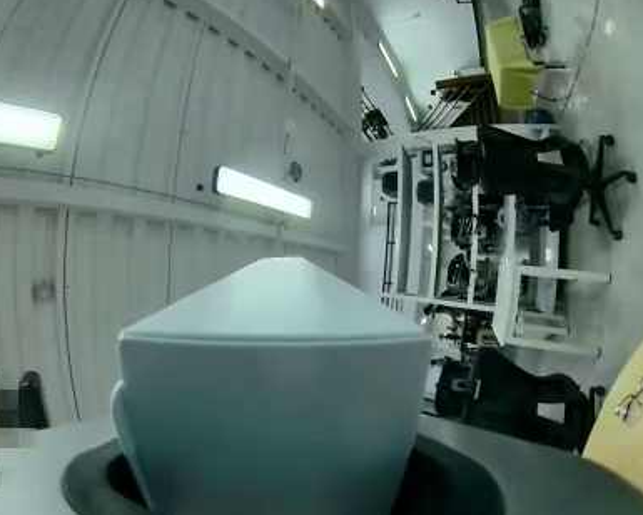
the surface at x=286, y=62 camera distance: 250 centimetres
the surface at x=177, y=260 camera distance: 179 centimetres
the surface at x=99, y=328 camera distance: 126 centimetres
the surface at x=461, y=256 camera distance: 270 centimetres
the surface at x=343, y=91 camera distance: 396 centimetres
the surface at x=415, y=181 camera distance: 348 centimetres
